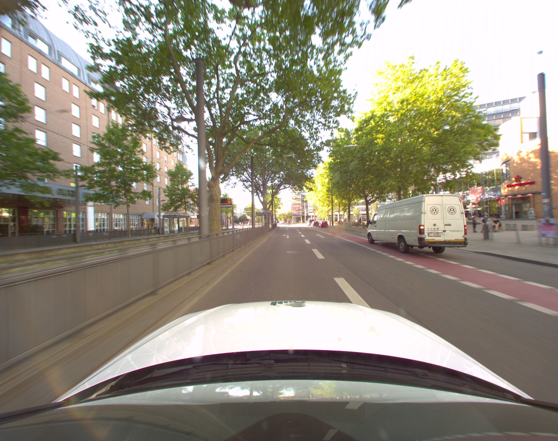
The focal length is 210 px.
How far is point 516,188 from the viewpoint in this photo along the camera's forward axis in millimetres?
31243

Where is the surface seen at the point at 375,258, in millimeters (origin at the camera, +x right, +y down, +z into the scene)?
(3939, 1534, 8624)

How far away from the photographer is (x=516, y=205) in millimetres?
33715

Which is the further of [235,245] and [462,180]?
[462,180]

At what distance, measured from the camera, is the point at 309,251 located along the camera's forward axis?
10.6 metres

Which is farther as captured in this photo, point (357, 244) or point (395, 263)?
point (357, 244)

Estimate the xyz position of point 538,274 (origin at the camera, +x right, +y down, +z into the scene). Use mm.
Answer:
(7243, 1501, 5736)

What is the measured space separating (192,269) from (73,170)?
50.4ft

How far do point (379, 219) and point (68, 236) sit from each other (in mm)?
22967

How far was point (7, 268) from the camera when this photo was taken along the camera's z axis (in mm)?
1902

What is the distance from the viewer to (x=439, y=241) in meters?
8.08

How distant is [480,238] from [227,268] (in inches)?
646

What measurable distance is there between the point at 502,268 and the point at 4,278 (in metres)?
10.5

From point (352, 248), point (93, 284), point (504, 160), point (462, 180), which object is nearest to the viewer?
point (93, 284)

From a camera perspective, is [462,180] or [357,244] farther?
[462,180]

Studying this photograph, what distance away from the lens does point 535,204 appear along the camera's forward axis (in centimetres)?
2908

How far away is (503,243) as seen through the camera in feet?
36.3

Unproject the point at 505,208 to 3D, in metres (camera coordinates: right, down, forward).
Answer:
(37.00, -1.87, 33.73)

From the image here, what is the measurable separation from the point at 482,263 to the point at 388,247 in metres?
4.77

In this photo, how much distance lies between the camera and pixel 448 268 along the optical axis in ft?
22.0

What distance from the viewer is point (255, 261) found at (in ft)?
26.8

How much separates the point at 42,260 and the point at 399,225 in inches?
451

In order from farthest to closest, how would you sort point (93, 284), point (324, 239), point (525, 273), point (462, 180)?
point (462, 180) → point (324, 239) → point (525, 273) → point (93, 284)
